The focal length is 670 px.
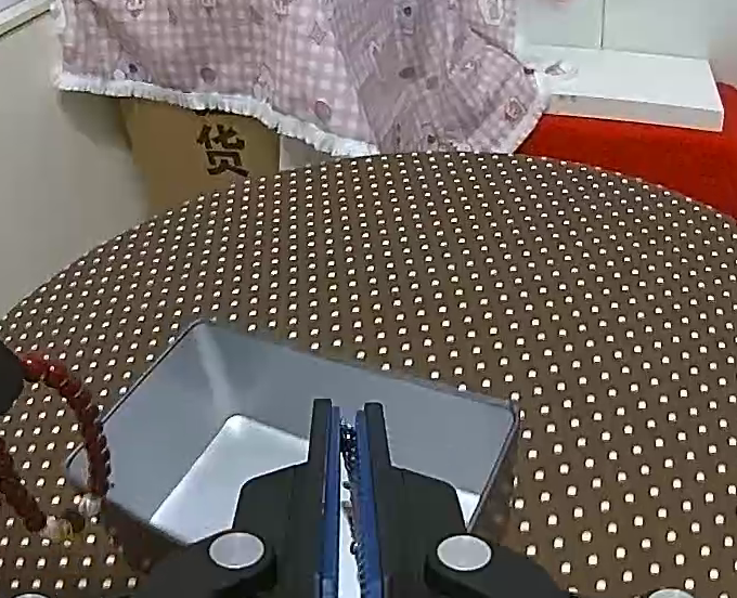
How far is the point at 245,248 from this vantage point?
1.430 feet

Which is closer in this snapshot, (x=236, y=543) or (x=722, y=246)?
(x=236, y=543)

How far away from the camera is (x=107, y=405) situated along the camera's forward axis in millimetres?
339

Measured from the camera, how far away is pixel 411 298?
381 millimetres

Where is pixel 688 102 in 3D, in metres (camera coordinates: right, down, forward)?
(0.650, -0.386, 1.198)

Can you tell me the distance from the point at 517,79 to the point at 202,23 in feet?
2.128

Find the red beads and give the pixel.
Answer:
(18,468)

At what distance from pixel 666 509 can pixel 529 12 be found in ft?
4.770

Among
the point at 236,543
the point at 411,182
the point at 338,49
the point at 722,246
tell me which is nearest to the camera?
the point at 236,543

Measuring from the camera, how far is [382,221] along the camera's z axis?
0.443m

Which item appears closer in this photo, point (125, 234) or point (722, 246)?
point (722, 246)

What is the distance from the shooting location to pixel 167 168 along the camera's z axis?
1.219 metres

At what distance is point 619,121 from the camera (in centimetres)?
124.9

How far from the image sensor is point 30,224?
103.6cm

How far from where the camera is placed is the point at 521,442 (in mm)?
296

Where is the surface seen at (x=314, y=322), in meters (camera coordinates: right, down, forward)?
(-0.030, 0.013, 0.373)

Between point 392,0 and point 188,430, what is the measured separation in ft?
3.489

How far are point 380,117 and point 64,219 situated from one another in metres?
0.592
